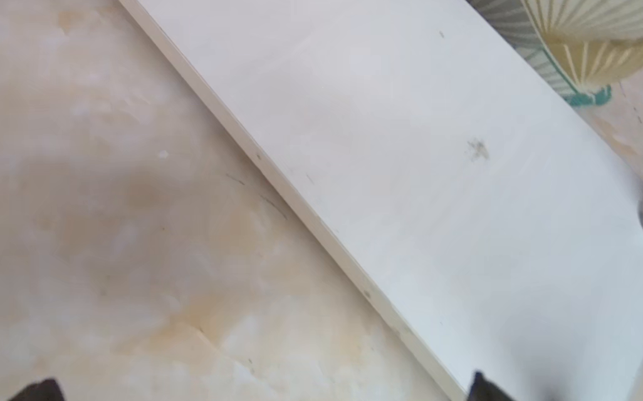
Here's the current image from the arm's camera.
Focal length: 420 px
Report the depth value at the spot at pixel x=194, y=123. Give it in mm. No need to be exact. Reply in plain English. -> 266 millimetres from the camera.
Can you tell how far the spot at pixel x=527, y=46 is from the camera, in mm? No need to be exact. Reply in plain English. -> Around 350 millimetres.
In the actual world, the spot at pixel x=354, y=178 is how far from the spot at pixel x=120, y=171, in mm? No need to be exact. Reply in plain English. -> They're about 137 millimetres apart.
